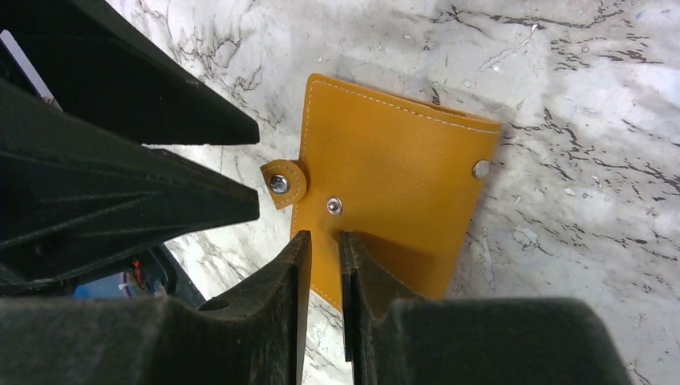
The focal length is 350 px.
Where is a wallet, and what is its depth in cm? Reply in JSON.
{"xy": [383, 180], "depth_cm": 13.2}
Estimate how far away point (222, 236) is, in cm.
26.6
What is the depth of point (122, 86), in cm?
13.1
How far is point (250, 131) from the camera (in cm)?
15.8
